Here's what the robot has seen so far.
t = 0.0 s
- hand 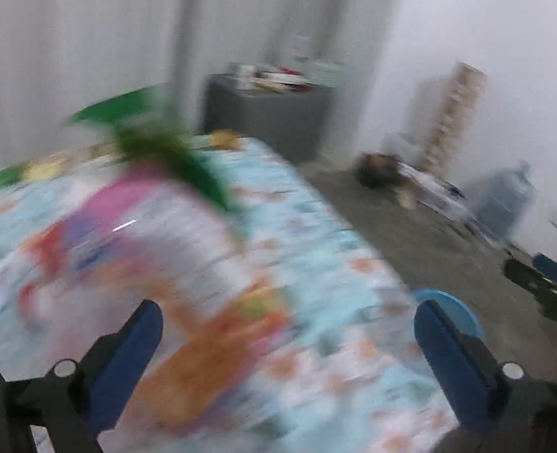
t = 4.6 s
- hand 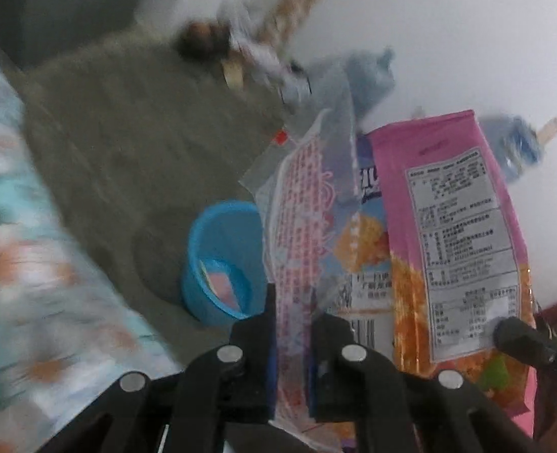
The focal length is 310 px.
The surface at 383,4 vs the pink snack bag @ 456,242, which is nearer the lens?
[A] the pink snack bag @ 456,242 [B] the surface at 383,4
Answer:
[A]
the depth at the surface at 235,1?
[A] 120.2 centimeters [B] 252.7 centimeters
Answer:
[A]
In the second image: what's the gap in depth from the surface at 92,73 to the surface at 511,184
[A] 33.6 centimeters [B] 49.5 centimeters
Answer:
[A]
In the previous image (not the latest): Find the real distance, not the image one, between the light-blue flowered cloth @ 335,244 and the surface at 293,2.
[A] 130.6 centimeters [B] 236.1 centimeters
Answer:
[A]
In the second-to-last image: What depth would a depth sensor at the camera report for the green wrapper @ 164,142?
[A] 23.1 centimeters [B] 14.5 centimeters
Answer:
[A]
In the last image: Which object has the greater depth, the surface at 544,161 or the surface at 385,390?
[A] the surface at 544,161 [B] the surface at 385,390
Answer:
[A]
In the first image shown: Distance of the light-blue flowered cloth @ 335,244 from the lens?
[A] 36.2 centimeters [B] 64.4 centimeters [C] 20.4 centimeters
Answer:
[A]
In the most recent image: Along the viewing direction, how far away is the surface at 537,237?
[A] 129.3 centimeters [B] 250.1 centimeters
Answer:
[A]
